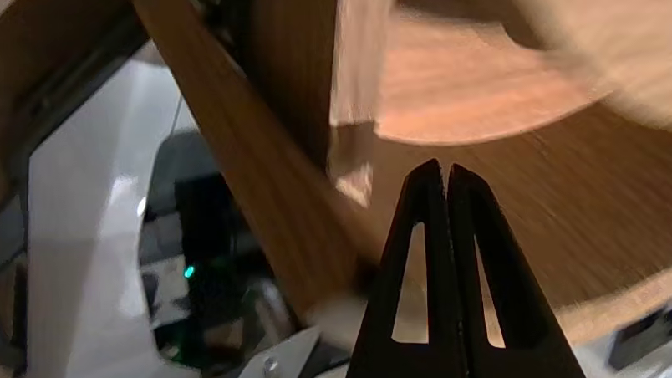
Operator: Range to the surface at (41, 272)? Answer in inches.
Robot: 20.8 inches.
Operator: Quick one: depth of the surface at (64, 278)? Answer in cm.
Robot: 53.2 centimetres.
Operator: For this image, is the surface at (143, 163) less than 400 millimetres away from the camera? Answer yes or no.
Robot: No.
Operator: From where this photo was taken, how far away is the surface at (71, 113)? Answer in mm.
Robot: 449 millimetres.
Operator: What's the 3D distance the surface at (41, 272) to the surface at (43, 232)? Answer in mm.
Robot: 46 millimetres.
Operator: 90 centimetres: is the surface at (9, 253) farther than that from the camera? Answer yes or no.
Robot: No.
